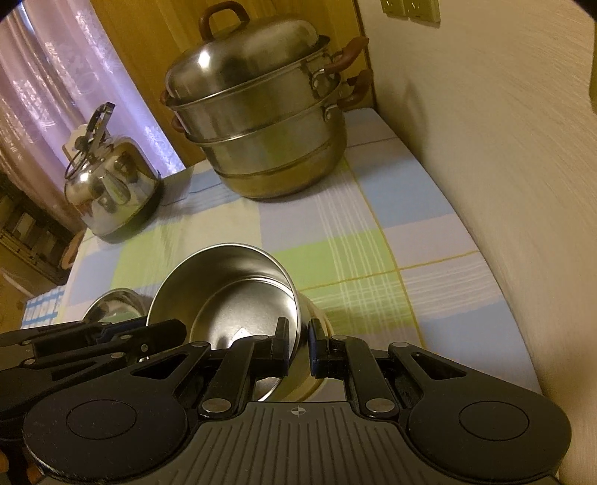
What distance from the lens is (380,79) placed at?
48.7 centimetres

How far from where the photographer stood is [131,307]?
0.404 meters

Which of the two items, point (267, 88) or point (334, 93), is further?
point (334, 93)

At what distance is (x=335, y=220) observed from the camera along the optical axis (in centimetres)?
40.9

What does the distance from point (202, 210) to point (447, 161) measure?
1.463ft

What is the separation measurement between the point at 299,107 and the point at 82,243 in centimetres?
70.2

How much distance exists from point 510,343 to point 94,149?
743mm

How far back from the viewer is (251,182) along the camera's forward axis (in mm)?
430

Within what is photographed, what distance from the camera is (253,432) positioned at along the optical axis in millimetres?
49

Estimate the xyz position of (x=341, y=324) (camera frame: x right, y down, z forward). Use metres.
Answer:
(0.053, 0.077, 0.315)

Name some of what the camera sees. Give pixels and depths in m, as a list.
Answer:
- steel bowls (224, 284): 0.193 m

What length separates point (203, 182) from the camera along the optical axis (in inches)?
23.02

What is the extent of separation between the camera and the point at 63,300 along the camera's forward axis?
0.510 metres

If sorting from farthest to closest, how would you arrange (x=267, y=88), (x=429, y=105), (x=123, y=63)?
(x=123, y=63) > (x=429, y=105) > (x=267, y=88)

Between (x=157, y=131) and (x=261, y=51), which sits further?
(x=157, y=131)

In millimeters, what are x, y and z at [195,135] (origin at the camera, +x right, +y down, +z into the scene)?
(-159, -193, 390)

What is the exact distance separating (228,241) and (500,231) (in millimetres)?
400

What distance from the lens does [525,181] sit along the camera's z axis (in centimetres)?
19.3
